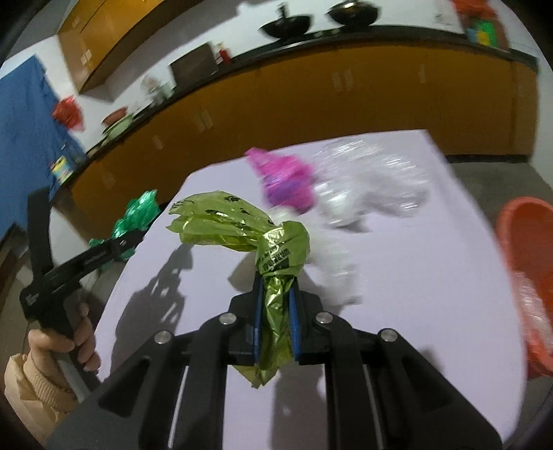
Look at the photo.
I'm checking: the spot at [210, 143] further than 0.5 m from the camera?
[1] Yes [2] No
[1] Yes
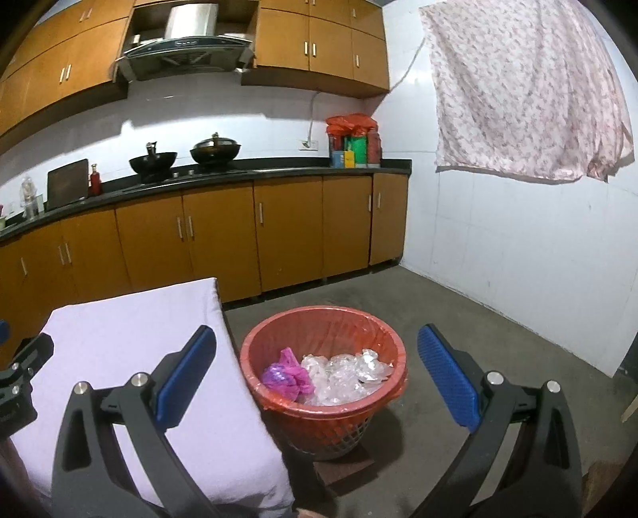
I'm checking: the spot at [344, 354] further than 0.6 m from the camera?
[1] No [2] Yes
[1] No
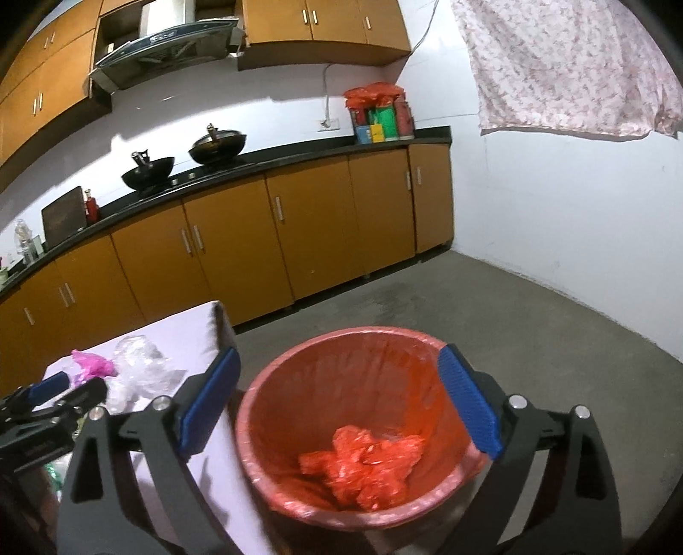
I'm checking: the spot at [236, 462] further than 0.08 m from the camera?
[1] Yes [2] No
[1] Yes
